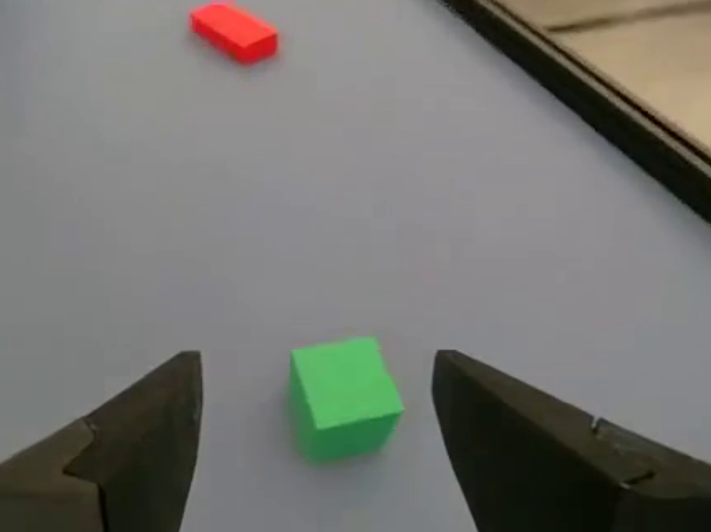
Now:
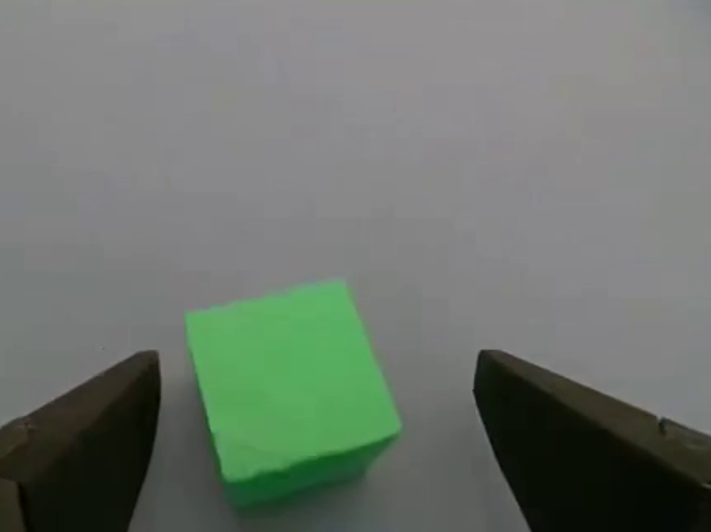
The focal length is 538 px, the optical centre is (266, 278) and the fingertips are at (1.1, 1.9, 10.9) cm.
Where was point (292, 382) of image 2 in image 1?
[348, 382]
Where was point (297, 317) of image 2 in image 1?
[350, 350]
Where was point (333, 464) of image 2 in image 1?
[368, 429]
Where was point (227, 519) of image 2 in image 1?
[303, 465]
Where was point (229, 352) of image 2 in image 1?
[317, 366]
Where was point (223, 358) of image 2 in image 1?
[314, 368]
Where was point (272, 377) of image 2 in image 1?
[339, 379]
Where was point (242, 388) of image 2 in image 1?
[324, 384]
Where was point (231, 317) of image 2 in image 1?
[318, 349]
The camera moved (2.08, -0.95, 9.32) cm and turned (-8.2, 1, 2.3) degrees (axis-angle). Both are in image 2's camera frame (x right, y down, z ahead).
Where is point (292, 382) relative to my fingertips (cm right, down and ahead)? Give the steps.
Same point in image 1: (348, 382)
Lens distortion: small
Without the rotation = (348, 382) rotated by (8.2, -1, -2.3) degrees = (340, 301)
Disparity in y = 301 − 382 = -81 px
Pixels from centre = 301 − 278 = 23 px
Depth = (focal length × move down − pixels from centre × move ahead) ÷ disparity = (538 × (-0.95) − 23 × 9.32) ÷ (-81) = (-511.1 − 214.36) ÷ (-81) = -725.46 ÷ (-81) = 9.0 cm
Right of the camera = (x − centre x) × depth ÷ focal length = (292 − 266) × 9.0 ÷ 538 = 0.4 cm
Down from the camera = (y − centre y) × depth ÷ focal length = (382 − 278) × 9.0 ÷ 538 = 1.7 cm
Offset = (right, down, depth) − fingertips = (0.4, 1.7, 9.0) − (1.1, 1.9, 10.9) = (-0.7, -0.2, -1.9) cm
If I closed now, would that point be between the fingertips? yes
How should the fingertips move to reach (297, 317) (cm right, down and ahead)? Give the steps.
Same point in image 1: (350, 350)
Lens distortion: small
Without the rotation = (350, 350) rotated by (8.2, -1, -2.3) degrees = (341, 269)
Disparity in y = 269 − 317 = -48 px
Pixels from centre = 269 − 278 = -9 px
Depth = (focal length × move down − pixels from centre × move ahead) ÷ disparity = (538 × (-0.95) − (-9) × 9.32) ÷ (-48) = (-511.1 − (-83.88)) ÷ (-48) = -427.22 ÷ (-48) = 8.9 cm
Right of the camera = (x − centre x) × depth ÷ focal length = (297 − 266) × 8.9 ÷ 538 = 0.5 cm
Down from the camera = (y − centre y) × depth ÷ focal length = (317 − 278) × 8.9 ÷ 538 = 0.6 cm
Offset = (right, down, depth) − fingertips = (0.5, 0.6, 8.9) − (1.1, 1.9, 10.9) = (-0.6, -1.3, -2.0) cm
If I closed now, would that point be between the fingertips? no
